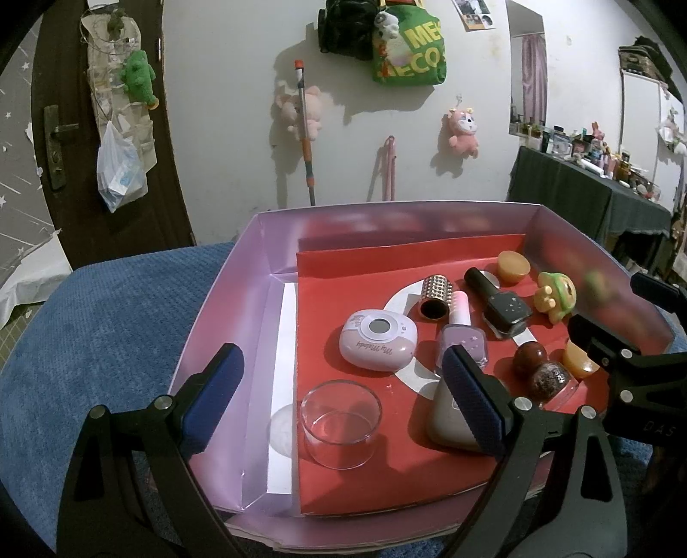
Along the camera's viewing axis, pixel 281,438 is 13.1 cm out.
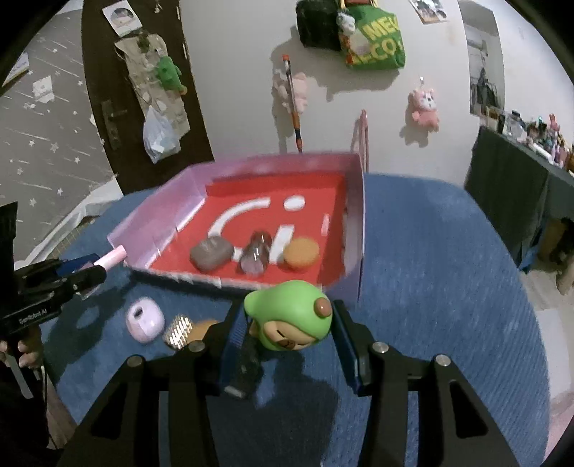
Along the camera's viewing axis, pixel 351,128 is 111.8 cm out.
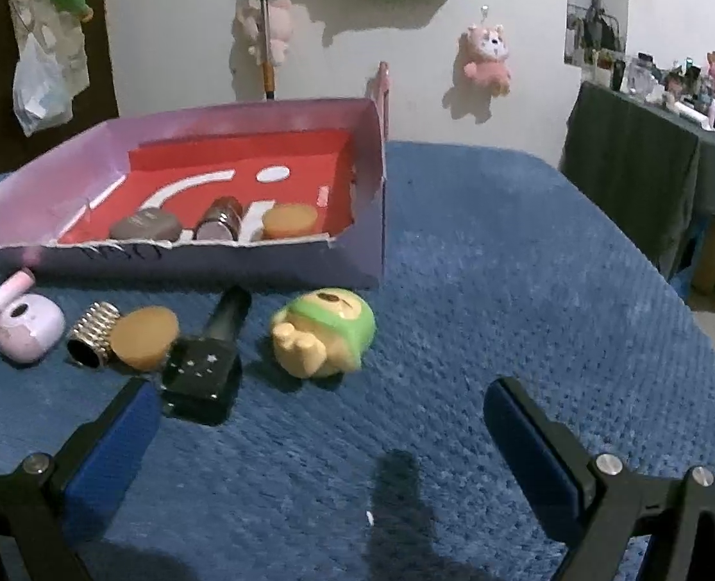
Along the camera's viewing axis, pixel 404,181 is 36.2 cm out.
